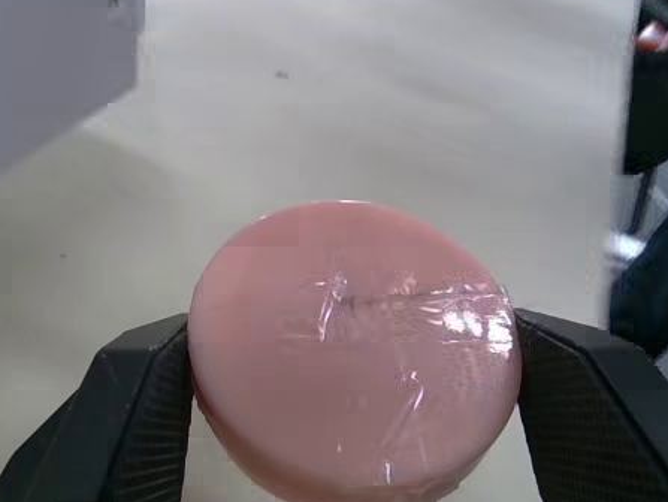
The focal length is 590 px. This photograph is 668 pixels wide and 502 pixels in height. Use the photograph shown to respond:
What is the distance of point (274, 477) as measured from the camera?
3.28 inches

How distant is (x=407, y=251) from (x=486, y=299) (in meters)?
0.016

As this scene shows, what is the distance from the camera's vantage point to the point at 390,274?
103 mm

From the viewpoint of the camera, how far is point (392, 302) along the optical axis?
0.324ft

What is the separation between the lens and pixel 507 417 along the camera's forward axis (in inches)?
3.53

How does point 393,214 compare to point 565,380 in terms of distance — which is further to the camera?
point 393,214

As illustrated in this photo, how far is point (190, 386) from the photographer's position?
94mm

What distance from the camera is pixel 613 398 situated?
0.071m

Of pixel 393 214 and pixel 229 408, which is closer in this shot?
pixel 229 408

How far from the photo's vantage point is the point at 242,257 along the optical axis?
0.102m

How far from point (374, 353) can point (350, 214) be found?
0.030m

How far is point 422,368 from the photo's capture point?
91 millimetres

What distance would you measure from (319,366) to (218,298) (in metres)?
0.021

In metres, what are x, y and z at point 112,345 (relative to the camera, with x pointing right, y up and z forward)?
(-0.032, -0.014, 0.083)

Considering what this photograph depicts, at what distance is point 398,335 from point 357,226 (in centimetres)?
2.4

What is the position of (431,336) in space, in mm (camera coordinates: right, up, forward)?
(15, -14, 95)

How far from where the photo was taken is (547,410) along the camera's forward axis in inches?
3.48

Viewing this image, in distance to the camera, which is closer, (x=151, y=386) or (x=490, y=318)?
(x=151, y=386)

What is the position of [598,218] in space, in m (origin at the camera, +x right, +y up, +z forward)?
(0.119, 0.014, 0.273)

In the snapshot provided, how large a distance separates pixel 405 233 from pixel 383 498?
0.048 meters

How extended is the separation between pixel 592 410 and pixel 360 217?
5.3cm
